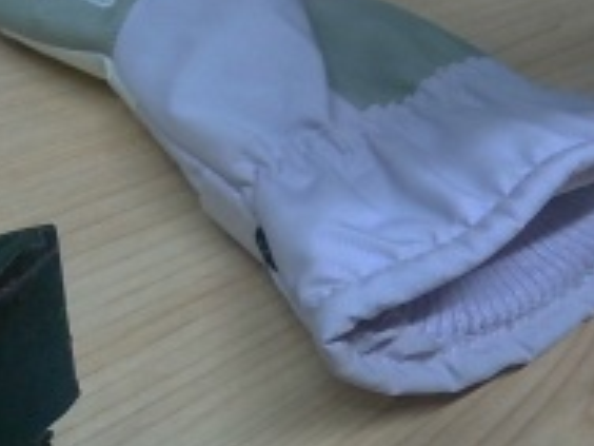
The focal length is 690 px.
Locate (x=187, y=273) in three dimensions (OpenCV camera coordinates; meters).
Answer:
(-0.027, 0.013, 0.175)

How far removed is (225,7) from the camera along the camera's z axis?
0.623 feet

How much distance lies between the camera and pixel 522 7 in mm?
295

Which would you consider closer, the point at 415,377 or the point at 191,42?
the point at 415,377

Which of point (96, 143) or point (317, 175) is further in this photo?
point (96, 143)

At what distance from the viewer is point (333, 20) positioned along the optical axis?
0.685ft

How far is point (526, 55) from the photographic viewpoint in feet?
0.862

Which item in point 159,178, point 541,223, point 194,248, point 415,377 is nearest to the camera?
point 415,377

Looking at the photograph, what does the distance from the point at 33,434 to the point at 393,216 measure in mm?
86

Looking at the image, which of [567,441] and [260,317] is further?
[260,317]

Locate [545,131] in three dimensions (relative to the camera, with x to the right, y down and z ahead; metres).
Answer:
(0.058, -0.021, 0.157)

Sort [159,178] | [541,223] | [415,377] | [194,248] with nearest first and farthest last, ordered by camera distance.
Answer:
[415,377] < [541,223] < [194,248] < [159,178]

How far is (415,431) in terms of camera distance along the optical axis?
14.0cm

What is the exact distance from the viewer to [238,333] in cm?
16.0

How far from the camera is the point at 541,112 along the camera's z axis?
166mm

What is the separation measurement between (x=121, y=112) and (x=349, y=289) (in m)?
0.131

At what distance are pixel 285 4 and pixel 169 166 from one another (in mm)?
59

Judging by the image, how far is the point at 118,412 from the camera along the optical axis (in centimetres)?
14.4

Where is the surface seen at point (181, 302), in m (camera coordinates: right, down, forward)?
(-0.028, 0.019, 0.168)

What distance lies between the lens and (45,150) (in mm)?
214

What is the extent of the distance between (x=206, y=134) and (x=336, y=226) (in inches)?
1.85

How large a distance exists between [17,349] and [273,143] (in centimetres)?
9.7

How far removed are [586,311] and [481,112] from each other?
0.055 metres
